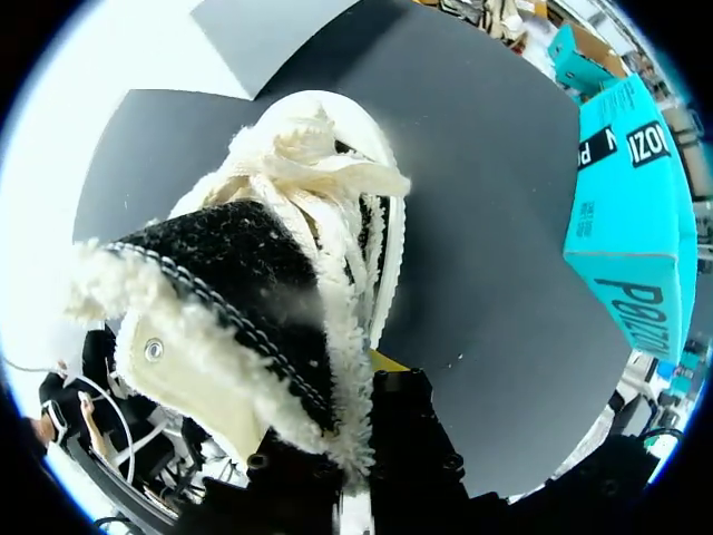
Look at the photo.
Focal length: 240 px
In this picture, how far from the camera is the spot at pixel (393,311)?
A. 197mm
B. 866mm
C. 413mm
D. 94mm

A

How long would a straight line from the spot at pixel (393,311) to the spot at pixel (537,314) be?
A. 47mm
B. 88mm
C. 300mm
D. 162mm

D

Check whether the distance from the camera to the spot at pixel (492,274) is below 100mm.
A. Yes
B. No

B

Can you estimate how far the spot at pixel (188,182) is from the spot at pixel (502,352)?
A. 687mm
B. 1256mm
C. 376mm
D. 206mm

C

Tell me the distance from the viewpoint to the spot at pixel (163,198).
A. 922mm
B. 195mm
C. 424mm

B

